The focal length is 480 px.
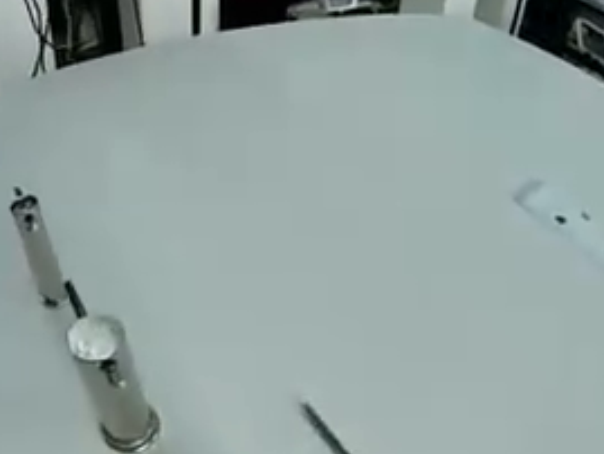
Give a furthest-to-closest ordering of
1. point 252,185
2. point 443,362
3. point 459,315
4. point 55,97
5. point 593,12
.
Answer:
point 593,12 → point 55,97 → point 252,185 → point 459,315 → point 443,362

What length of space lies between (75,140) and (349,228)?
0.23 meters

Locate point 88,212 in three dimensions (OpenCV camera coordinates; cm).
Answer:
(-13.6, -1.2, 28.4)

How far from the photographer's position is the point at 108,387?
0.14 m

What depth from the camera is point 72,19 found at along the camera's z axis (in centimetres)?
210.8

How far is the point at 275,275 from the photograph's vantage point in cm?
25.8

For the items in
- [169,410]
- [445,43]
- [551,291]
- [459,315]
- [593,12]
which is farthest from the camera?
[593,12]

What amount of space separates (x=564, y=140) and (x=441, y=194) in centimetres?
24.3

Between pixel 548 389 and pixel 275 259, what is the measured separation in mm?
168

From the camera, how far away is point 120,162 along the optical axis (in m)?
0.33

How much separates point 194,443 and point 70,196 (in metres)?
0.20

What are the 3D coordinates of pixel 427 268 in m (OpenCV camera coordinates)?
(0.075, 0.023, 0.277)

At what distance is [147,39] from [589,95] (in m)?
1.78

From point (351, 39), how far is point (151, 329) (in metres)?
0.53

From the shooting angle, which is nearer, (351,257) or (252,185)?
(351,257)

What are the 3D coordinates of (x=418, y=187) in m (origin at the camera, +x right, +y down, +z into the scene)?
(0.086, -0.030, 0.343)

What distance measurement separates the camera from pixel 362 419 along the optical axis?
0.20 metres

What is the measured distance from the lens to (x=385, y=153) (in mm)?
377

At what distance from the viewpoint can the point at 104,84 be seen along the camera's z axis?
1.460 ft

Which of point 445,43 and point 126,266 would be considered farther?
point 445,43

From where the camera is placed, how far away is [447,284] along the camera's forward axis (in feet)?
0.88

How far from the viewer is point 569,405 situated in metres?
0.21

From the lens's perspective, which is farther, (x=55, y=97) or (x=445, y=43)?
(x=445, y=43)
